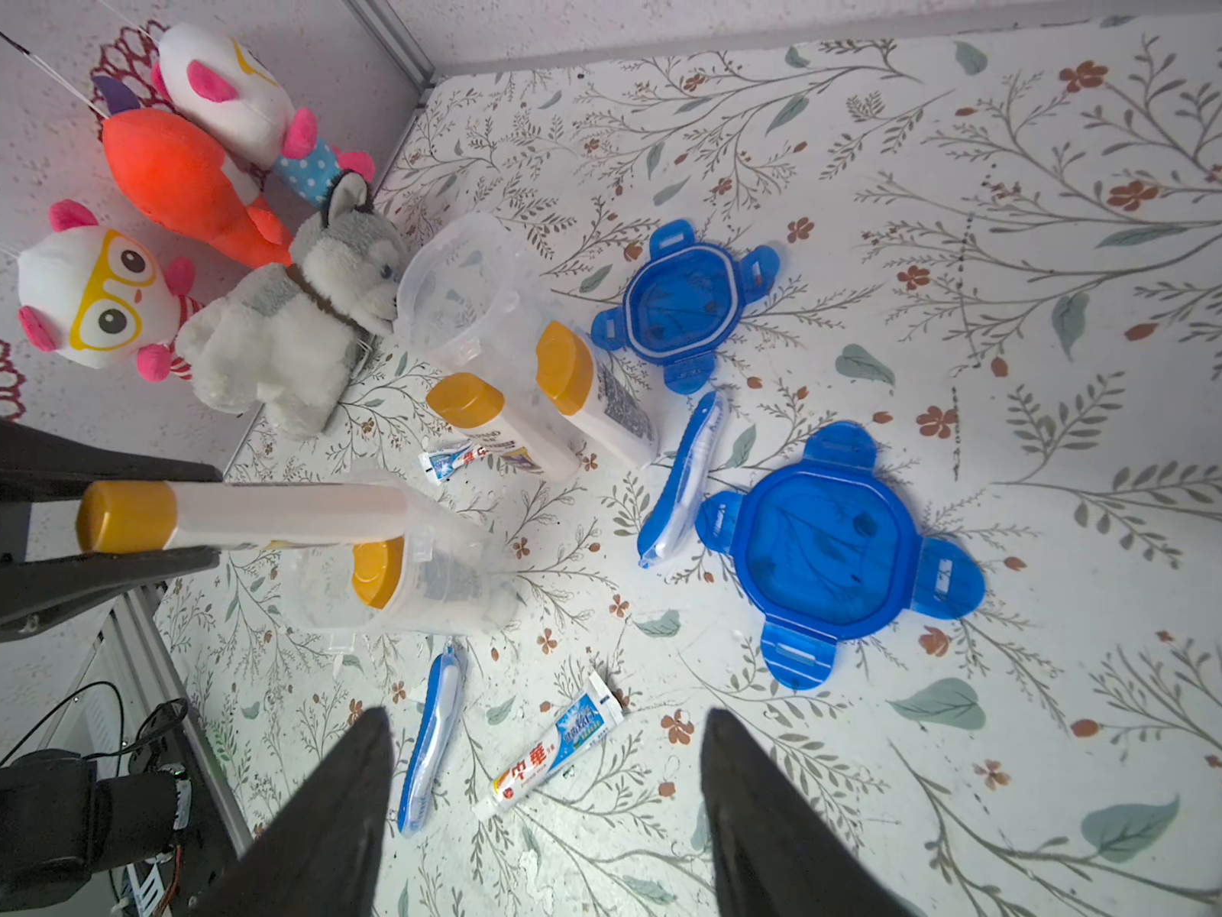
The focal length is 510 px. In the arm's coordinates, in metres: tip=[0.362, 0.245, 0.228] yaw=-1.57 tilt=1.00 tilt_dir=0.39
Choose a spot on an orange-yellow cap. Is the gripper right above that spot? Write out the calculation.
Orange-yellow cap: at (131, 517)
Going straight down, the gripper lands at: (762, 717)
Error right in the image ~ -0.149 m
Error up in the image ~ 0.057 m
Image right, in the arm's axes = (cos(yaw), sin(yaw)) = (cos(-1.57), sin(-1.57)) = (0.001, -1.000)
Image up, in the arm's axes = (-sin(yaw), cos(yaw)) = (1.000, 0.001)
Move = error right * image right + error up * image up = -0.149 * (0.001, -1.000) + 0.057 * (1.000, 0.001) = (0.057, 0.149) m
New position = tip + move = (0.362, 0.245) + (0.057, 0.149) = (0.419, 0.394) m
Length of the move = sqrt(0.057**2 + 0.149**2) = 0.160 m
Lined up (within 0.02 m)? 0.160 >= 0.02, so no
